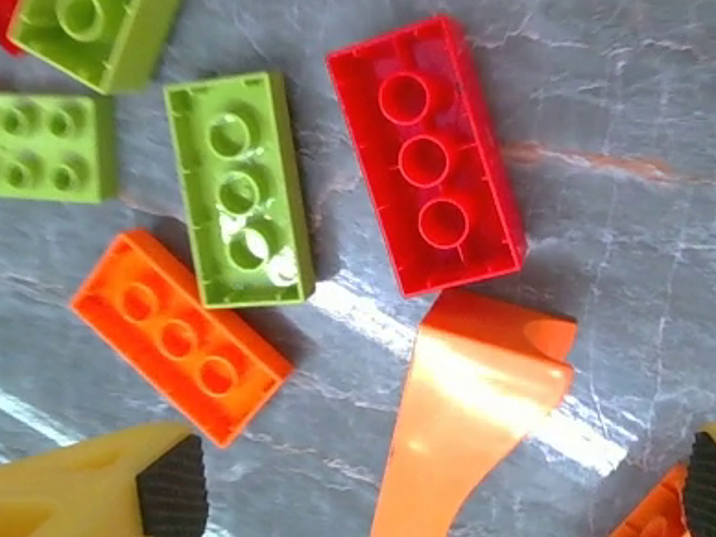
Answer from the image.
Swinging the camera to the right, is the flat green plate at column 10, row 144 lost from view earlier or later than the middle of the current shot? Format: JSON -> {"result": "earlier"}
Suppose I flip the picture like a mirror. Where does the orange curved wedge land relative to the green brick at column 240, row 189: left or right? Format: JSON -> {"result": "left"}
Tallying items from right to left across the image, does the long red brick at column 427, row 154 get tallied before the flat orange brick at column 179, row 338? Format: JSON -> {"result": "yes"}
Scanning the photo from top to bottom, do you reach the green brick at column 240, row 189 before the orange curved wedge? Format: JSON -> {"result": "yes"}
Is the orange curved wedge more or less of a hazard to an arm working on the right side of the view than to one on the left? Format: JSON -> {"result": "more"}
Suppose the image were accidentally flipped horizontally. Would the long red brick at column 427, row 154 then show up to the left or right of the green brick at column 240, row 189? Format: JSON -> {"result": "left"}
